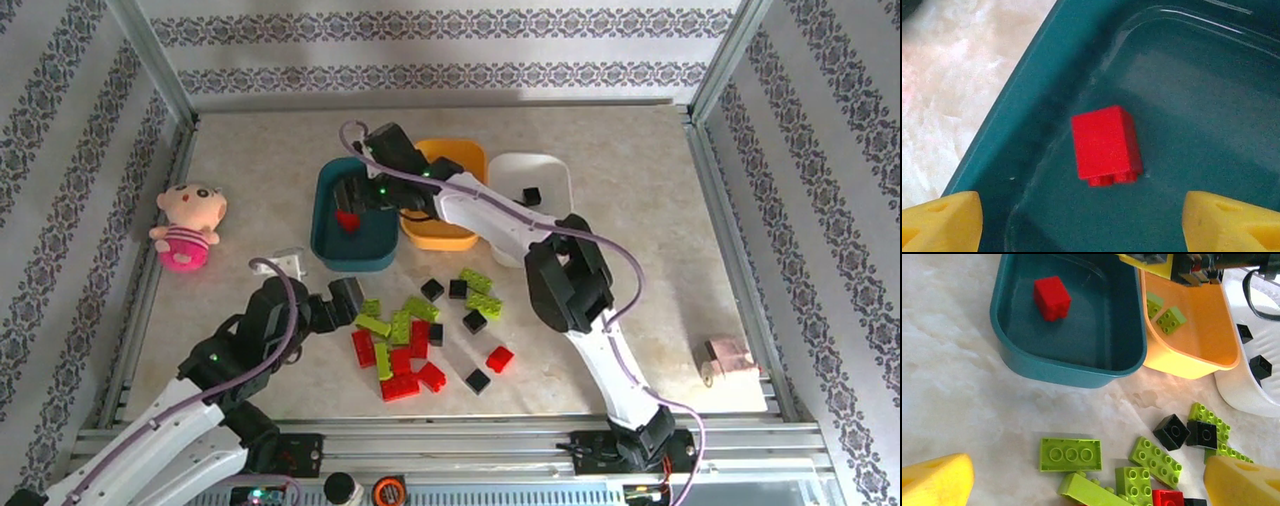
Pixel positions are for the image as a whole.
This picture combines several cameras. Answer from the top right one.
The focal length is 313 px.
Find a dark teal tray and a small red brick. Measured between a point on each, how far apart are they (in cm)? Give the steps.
Dark teal tray: at (1025, 94), depth ≈ 19.0 cm
Small red brick: at (1106, 143), depth ≈ 18.2 cm
Gap across the image ≈ 5.6 cm
Depth gap = 19.0 − 18.2 = 0.8 cm
Distance = √(gap across the image² + depth gap²) = √(5.6² + 0.8²) = 5.7 cm
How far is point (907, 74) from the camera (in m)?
0.320
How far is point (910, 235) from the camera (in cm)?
6.9
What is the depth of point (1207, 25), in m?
0.204
